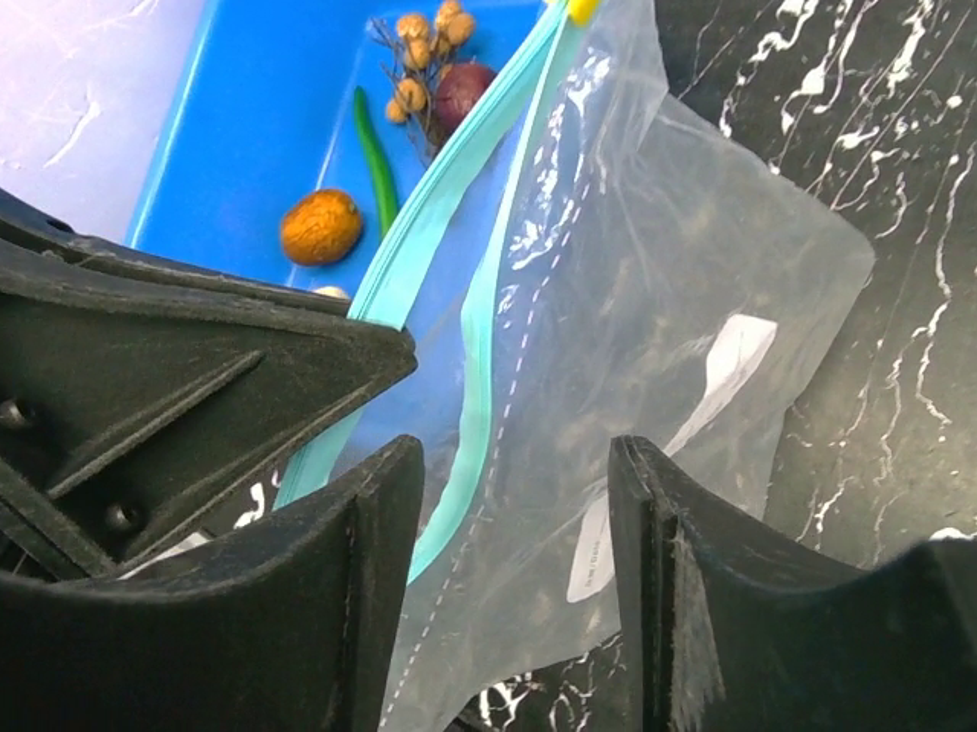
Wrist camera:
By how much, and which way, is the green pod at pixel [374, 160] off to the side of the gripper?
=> Left: 12.5 cm
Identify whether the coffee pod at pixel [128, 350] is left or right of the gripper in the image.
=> Can't see any coffee pod
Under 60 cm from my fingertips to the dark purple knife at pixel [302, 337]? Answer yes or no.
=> Dark purple knife not visible
